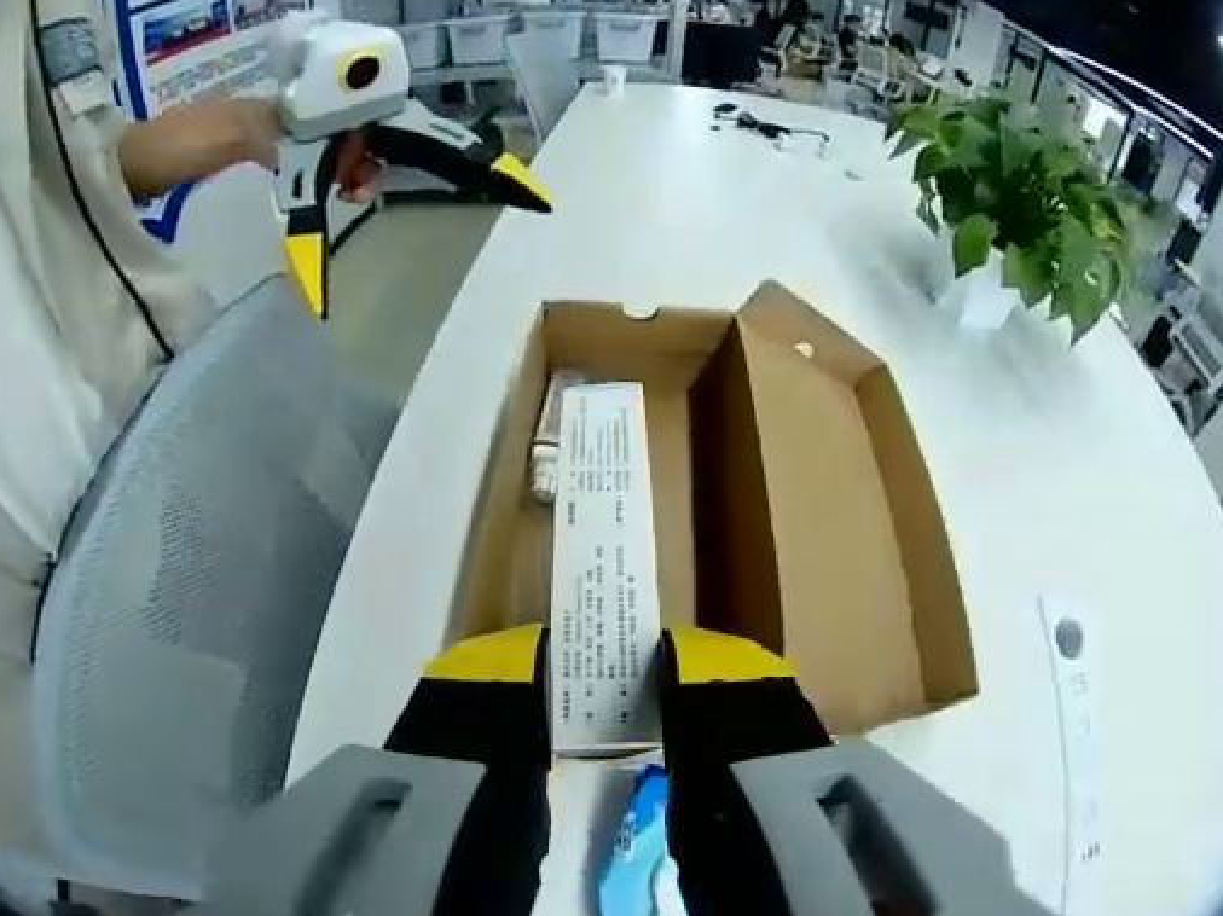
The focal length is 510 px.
Question: What does the long white carton measure across? No need to be exact.
Answer: About 0.03 m

